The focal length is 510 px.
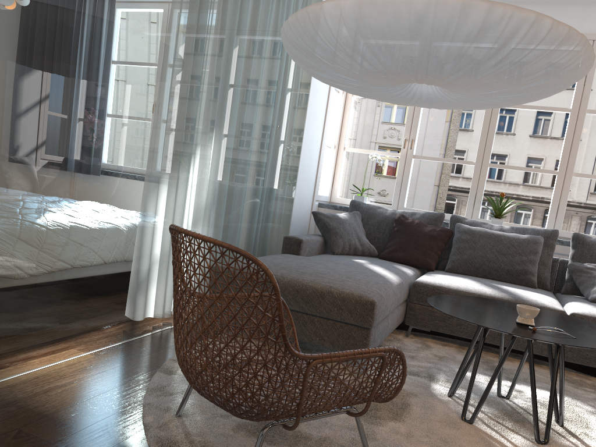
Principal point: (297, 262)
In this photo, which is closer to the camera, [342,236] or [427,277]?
[427,277]

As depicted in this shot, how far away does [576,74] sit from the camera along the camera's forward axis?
223 centimetres

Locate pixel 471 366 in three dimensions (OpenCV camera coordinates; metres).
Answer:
(1.03, 0.62, 3.05)

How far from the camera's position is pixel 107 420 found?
1788 millimetres

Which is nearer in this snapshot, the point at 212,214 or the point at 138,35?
the point at 138,35

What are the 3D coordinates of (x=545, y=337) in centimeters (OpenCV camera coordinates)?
(93, 28, 194)

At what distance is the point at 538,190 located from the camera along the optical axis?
53722 millimetres

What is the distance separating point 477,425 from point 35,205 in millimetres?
2000

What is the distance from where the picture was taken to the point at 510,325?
6.78ft

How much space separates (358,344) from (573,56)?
1575 millimetres

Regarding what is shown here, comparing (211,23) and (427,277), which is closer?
(211,23)

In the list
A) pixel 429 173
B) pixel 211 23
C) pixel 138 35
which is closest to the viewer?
pixel 138 35

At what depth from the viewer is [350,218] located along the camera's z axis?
14.0 feet

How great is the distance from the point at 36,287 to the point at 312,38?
5.08ft

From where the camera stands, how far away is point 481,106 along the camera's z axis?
2.68 m

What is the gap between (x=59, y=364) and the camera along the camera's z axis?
2214 mm

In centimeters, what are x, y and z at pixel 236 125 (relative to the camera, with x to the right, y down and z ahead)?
(-39, -86, 324)

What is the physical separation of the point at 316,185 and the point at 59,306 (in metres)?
2.99

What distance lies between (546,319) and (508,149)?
58.6m

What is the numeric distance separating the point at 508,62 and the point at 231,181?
1.81 m

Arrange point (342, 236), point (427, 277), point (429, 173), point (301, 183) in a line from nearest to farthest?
point (427, 277), point (342, 236), point (301, 183), point (429, 173)

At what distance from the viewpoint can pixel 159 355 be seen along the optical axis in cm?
249

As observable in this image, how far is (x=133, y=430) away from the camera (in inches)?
68.8
